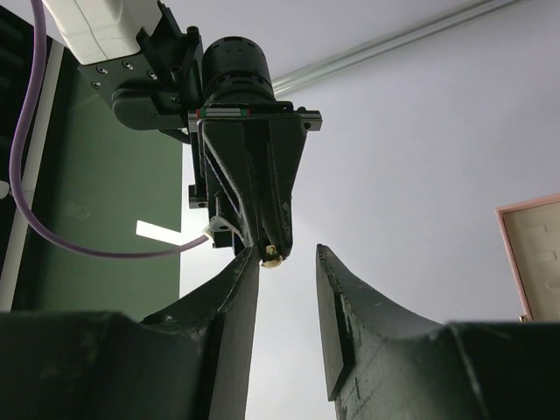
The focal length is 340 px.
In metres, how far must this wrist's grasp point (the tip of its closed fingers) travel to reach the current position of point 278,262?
0.006

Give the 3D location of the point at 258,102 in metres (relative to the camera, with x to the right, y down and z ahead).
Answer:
(-0.015, -0.063, 0.199)

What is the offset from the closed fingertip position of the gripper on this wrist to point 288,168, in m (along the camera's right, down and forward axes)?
(0.001, -0.041, 0.025)

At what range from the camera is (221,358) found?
0.212 ft

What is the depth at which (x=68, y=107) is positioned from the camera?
2.91 metres

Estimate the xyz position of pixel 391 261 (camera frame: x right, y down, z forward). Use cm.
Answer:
(20.6, 9.7, 65.7)

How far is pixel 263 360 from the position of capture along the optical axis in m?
0.73

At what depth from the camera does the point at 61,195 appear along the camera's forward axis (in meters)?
2.62

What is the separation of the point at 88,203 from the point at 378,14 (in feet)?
7.78

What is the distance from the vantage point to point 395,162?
70.5 cm

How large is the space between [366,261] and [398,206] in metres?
0.13

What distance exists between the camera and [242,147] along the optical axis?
177 mm

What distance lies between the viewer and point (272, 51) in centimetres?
80.3

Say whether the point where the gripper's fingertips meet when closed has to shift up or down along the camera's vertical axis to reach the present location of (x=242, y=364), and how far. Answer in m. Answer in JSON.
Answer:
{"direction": "down", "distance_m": 0.022}

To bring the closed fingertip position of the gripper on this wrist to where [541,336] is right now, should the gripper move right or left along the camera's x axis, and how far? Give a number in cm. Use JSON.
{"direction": "right", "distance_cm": 2.4}

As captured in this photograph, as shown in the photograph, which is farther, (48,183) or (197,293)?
(48,183)

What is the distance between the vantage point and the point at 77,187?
8.338 ft

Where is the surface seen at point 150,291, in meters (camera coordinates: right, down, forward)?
(-0.775, 0.469, 1.963)

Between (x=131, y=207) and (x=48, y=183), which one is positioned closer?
(x=131, y=207)

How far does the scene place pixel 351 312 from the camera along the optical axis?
7.7 centimetres

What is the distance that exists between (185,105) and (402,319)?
24.7 cm

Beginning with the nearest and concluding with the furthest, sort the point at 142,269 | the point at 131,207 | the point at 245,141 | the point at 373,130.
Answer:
the point at 245,141 → the point at 373,130 → the point at 142,269 → the point at 131,207

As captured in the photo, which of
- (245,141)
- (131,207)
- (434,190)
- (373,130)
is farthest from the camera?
(131,207)

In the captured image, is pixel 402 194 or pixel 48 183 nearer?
pixel 402 194

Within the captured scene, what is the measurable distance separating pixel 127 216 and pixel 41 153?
3.526ft

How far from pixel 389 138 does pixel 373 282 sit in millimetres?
302

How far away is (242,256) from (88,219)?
8.622 ft
